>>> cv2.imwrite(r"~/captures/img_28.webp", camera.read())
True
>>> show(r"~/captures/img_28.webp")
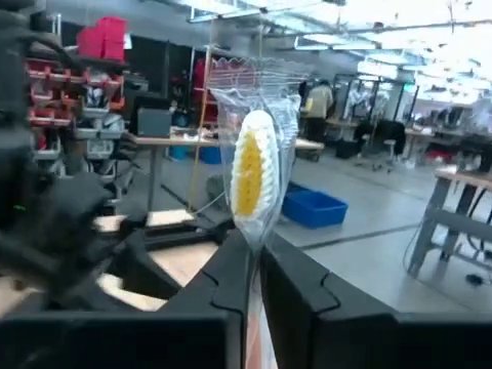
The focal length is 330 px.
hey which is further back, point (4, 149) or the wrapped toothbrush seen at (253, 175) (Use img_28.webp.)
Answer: point (4, 149)
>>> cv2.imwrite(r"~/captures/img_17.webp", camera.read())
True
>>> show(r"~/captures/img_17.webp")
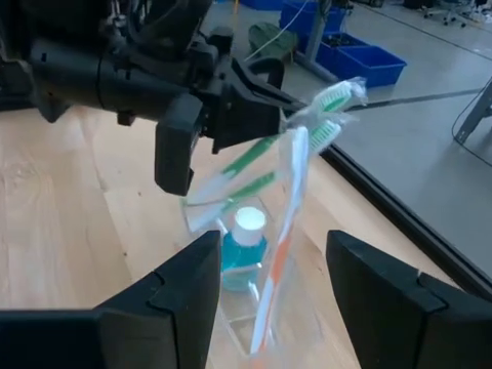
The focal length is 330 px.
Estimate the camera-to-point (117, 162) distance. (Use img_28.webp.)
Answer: 2.16 meters
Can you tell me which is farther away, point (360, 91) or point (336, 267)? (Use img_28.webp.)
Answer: point (360, 91)
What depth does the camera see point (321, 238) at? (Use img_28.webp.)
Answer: 2.92 meters
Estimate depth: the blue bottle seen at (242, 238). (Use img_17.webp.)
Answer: 0.25 meters
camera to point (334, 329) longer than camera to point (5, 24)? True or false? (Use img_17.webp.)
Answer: true
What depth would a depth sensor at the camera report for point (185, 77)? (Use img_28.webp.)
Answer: 4.80 meters
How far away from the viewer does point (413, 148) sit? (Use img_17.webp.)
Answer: 2.23 meters
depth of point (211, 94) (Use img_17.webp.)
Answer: 0.22 meters
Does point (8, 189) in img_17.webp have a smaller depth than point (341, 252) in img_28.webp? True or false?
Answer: true
